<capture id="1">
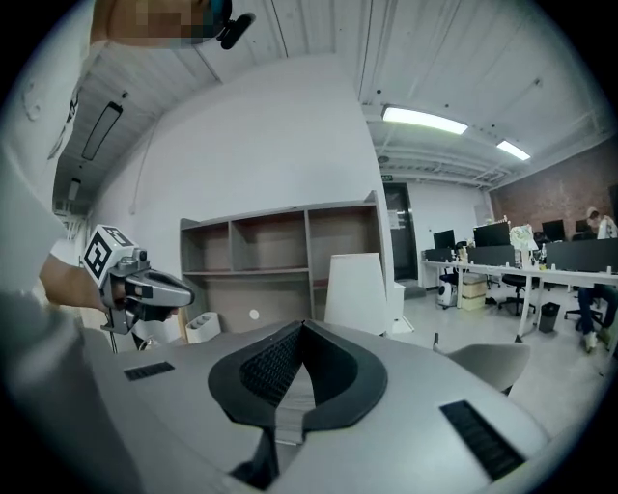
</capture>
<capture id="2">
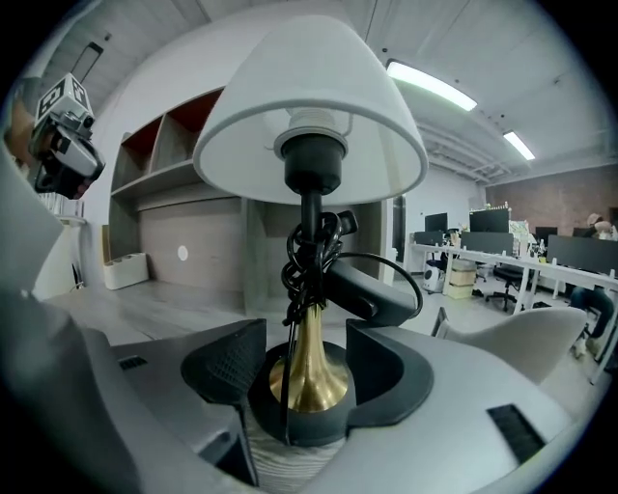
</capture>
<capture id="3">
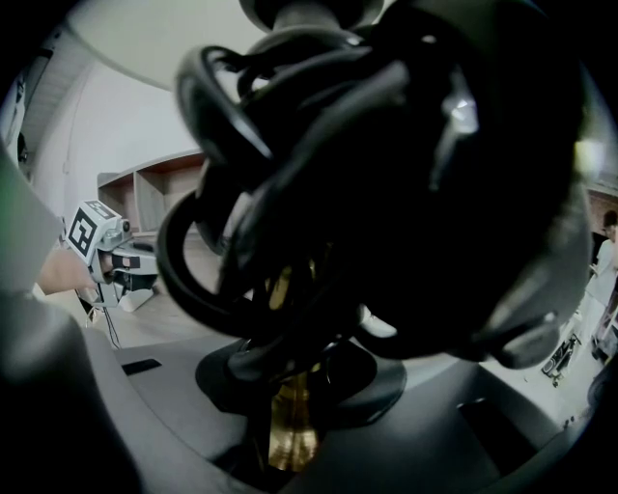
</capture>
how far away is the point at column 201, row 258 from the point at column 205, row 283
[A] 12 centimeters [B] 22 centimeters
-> [A] 12 centimeters
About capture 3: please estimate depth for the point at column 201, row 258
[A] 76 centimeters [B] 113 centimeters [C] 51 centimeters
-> [C] 51 centimeters
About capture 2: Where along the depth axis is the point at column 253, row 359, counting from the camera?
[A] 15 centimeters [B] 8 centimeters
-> [B] 8 centimeters
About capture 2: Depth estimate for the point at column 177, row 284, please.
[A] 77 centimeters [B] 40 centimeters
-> [B] 40 centimeters
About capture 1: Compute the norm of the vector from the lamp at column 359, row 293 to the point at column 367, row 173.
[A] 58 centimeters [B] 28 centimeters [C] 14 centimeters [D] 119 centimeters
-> [A] 58 centimeters
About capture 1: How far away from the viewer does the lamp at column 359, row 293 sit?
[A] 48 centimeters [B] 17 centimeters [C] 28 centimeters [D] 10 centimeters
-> [C] 28 centimeters
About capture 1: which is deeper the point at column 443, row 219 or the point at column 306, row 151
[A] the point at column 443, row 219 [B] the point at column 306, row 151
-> [A] the point at column 443, row 219
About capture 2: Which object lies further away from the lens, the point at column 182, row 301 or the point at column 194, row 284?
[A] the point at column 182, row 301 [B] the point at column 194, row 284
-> [B] the point at column 194, row 284
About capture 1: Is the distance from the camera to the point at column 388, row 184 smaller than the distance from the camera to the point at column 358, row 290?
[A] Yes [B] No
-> [B] No
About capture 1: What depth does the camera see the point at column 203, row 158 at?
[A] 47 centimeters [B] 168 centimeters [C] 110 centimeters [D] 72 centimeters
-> [D] 72 centimeters
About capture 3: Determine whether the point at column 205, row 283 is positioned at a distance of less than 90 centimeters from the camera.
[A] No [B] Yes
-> [B] Yes
